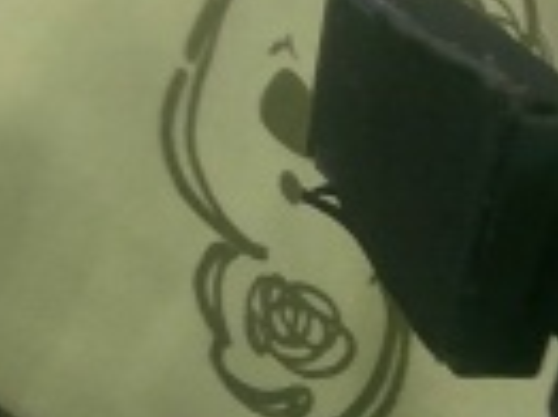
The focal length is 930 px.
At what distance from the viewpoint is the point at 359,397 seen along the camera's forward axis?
150 mm

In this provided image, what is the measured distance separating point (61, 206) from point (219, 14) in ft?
0.15

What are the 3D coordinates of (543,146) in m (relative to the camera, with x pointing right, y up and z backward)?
(0.021, 0.006, -0.086)

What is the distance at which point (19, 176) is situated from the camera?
121mm

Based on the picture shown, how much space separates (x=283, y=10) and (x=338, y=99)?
5.2 cm

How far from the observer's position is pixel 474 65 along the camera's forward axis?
0.09 meters

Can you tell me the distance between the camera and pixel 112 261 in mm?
127

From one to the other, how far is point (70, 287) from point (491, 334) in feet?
0.17

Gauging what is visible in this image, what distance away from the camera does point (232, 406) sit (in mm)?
137

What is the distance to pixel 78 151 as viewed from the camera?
0.13 meters

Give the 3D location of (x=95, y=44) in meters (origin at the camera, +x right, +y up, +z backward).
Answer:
(-0.027, 0.024, -0.133)

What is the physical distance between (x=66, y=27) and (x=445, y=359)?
7.0 centimetres

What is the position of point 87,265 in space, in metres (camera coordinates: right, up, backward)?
(-0.026, -0.008, -0.124)

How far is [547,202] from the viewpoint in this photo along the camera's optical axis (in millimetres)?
89

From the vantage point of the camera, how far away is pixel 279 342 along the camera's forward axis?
0.473 feet

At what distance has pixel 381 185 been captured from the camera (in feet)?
0.34

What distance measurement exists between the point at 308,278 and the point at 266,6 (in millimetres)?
45
